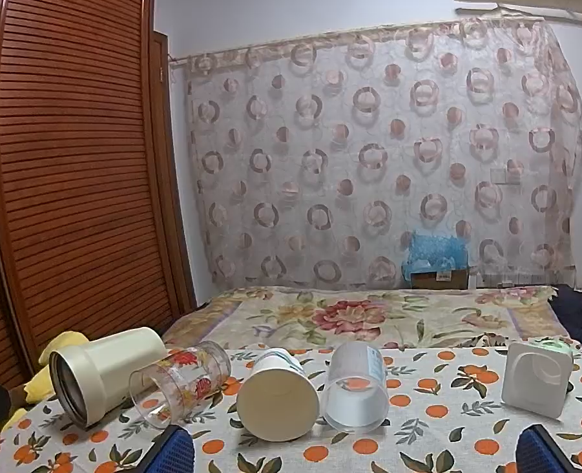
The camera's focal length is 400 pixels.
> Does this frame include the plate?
no
> How far back from the lens is the cream tumbler at <106, 377>, in meters? No need to be exact.
Roughly 0.4 meters from the viewpoint.
> is there a white paper cup here
yes
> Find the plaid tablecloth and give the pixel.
I don't see any plaid tablecloth in this image.
> Locate a white square gadget and estimate the distance from the camera (meters).
<539, 377>, 0.3 meters
> Is there a bed in this image?
yes
